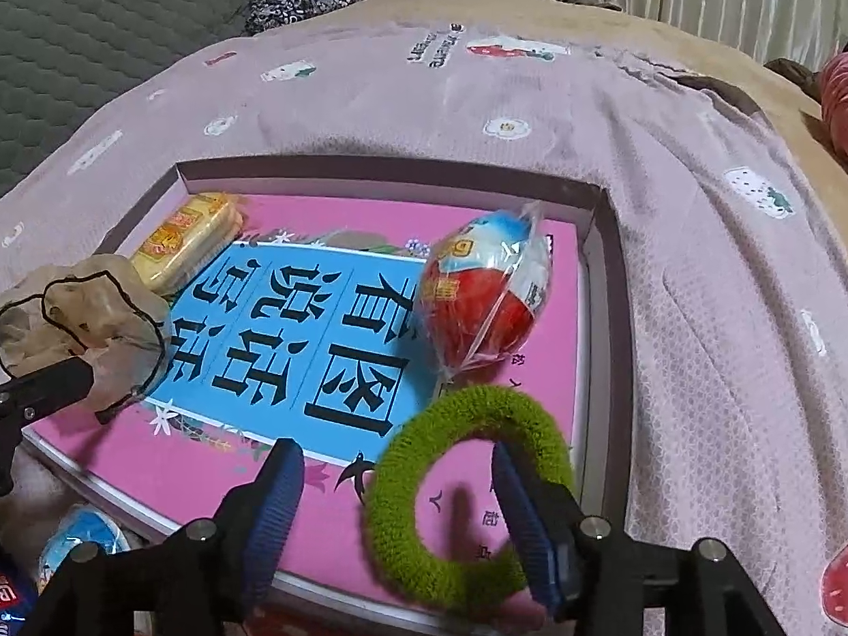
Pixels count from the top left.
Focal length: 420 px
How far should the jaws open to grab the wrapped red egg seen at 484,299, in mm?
Somewhere near 54 mm.
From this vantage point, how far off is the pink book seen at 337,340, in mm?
It's roughly 195 mm from the lens.
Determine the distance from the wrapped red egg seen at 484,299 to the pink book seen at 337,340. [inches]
Close to 3.1 in.
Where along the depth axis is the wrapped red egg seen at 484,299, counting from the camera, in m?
Roughly 0.144 m.
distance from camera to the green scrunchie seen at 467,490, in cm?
About 14.8 cm from the camera.
